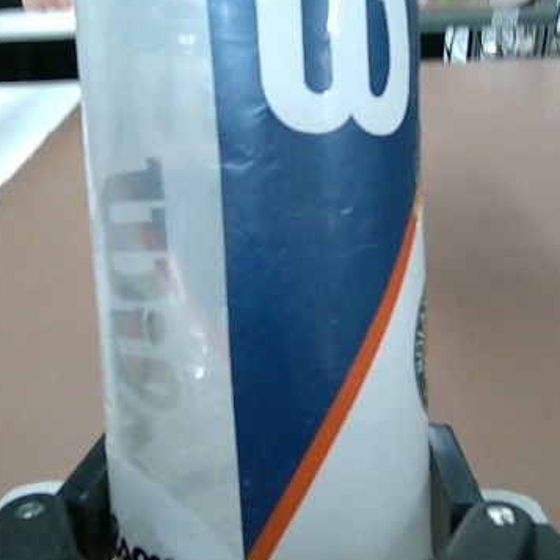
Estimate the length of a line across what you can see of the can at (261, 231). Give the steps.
Real size ~ 6.3 cm
Endpoints: (93, 237), (420, 227)
Size in the image = sqrt((420 - 93)**2 + (237 - 227)**2) = 327 px
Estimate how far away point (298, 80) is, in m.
0.103
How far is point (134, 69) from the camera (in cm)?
10.5
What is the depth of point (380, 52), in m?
0.109
